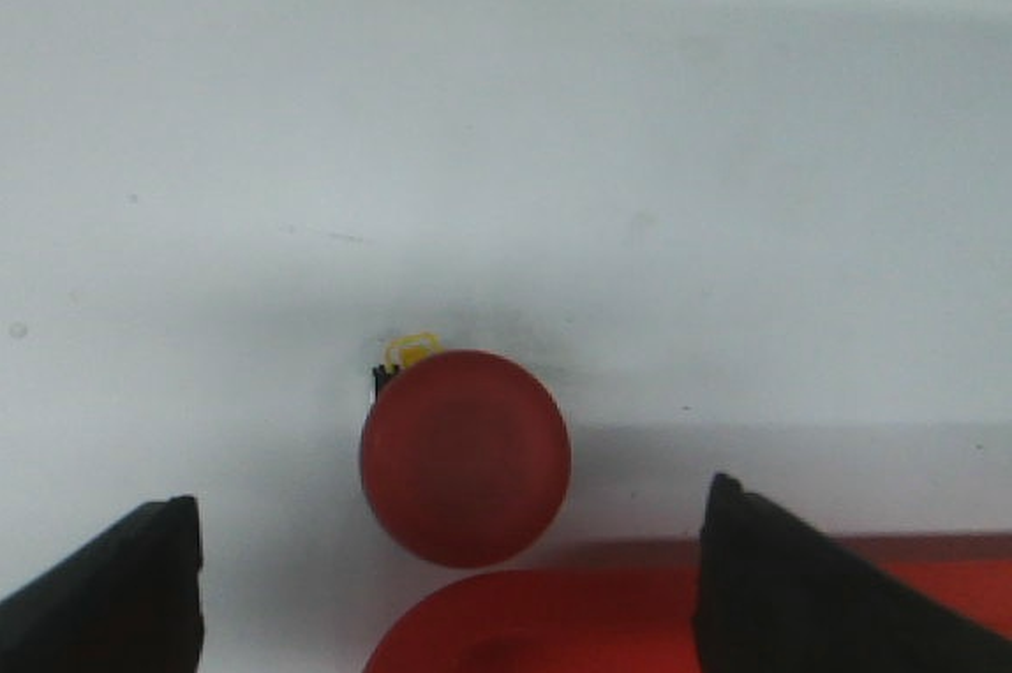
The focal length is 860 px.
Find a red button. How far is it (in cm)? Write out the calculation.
Pixel: (466, 439)
Opposite edges: (466, 351), (466, 566)
Apparent size = 566 - 351 = 215 px
Real size ~ 3.9 cm
Depth = focal length * real size / apparent size = 860 * 3.9 / 215 = 15.6 cm
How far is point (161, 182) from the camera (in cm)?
22.7
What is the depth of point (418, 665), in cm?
19.8
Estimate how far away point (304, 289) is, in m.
0.231
